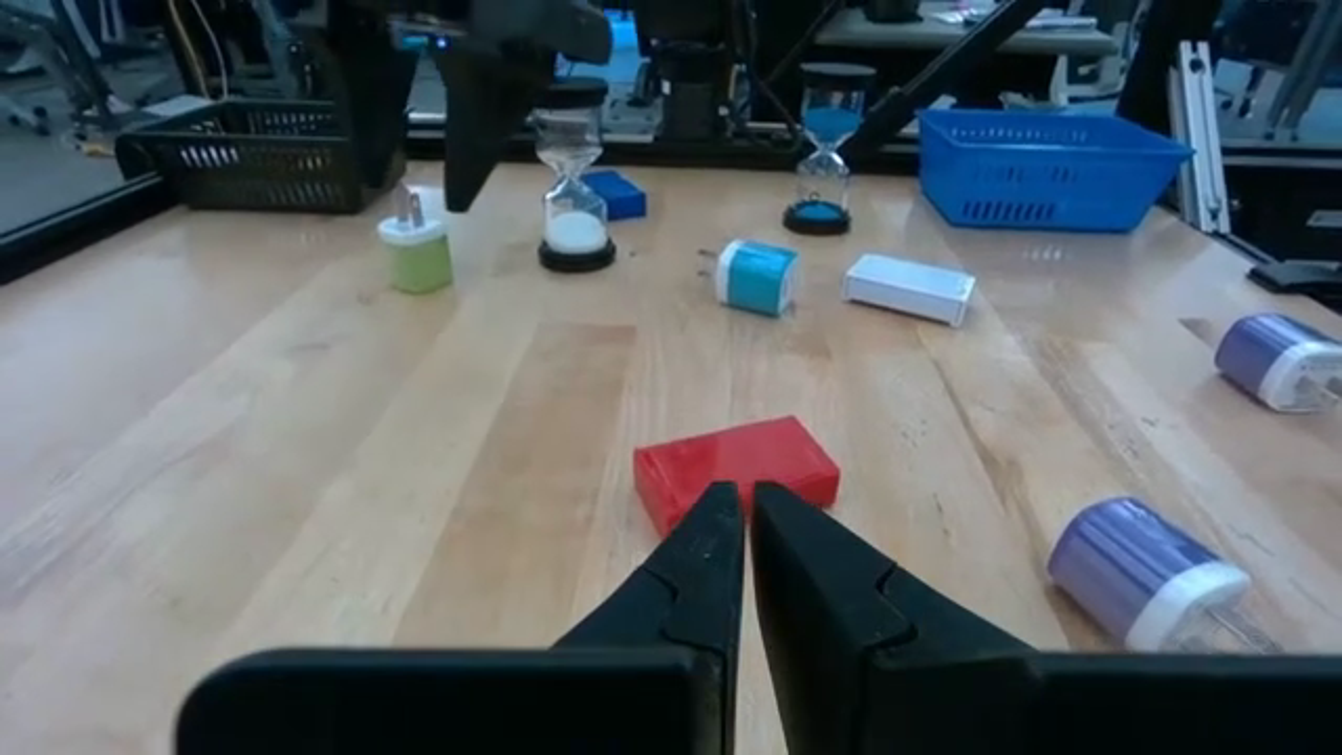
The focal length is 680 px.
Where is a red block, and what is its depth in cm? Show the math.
Pixel: (766, 451)
Edges: (639, 491), (829, 457)
Size in pixels = √((829 - 639)² + (491 - 457)²) = 193 px
Actual size ≈ 6.4 cm
Depth = focal length · actual size / size in pixels = 680 · 6.4 / 193 = 22.5 cm
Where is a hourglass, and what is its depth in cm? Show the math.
Pixel: (835, 80)
Edges: (817, 233), (839, 63)
Size in pixels = √((839 - 817)² + (233 - 63)²) = 171 px
Actual size ≈ 10.2 cm
Depth = focal length · actual size / size in pixels = 680 · 10.2 / 171 = 40.6 cm
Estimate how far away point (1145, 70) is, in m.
0.512
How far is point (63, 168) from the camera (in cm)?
306.4
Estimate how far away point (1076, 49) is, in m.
0.797
